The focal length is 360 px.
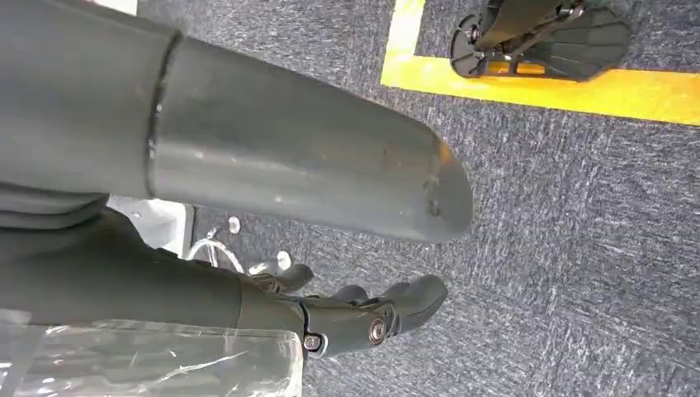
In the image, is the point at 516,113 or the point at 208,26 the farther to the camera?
the point at 208,26

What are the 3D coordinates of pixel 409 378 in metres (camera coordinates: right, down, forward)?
(0.112, 0.334, 0.671)

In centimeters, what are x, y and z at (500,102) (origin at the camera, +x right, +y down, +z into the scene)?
(21.9, -14.3, 51.8)

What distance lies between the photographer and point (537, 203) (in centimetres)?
50.5

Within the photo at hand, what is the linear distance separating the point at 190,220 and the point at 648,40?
1.076 meters

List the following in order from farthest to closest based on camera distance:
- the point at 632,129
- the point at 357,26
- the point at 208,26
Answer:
1. the point at 208,26
2. the point at 357,26
3. the point at 632,129

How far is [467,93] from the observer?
54.4cm

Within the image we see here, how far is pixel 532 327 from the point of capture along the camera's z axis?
531 mm

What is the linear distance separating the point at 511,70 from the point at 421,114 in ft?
0.497

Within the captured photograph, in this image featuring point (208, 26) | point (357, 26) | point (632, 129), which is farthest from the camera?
point (208, 26)

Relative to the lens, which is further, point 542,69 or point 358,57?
point 358,57

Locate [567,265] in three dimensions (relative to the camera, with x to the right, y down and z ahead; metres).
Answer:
(0.302, 0.090, 0.493)

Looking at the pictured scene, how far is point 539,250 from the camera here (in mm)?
512

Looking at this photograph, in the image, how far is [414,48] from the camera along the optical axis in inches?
23.03

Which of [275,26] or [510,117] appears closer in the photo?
[510,117]

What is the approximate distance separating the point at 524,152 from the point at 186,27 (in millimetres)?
917

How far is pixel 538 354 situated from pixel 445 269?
182mm

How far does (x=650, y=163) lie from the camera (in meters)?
0.427

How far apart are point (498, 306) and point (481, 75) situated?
353 mm

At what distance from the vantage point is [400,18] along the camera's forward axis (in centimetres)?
59.2

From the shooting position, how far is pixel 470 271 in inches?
22.69

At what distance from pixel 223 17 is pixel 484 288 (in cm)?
83.4

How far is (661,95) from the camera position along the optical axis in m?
0.414
